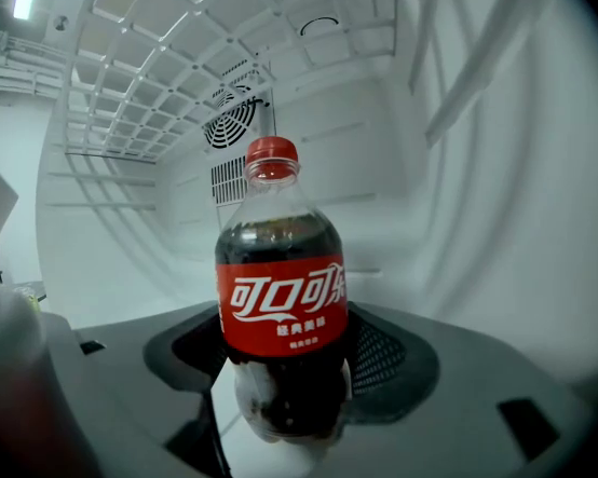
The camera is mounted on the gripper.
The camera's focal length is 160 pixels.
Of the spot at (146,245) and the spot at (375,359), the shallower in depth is the spot at (375,359).
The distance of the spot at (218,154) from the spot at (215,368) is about 21.1 cm.
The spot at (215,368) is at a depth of 6.5 cm.
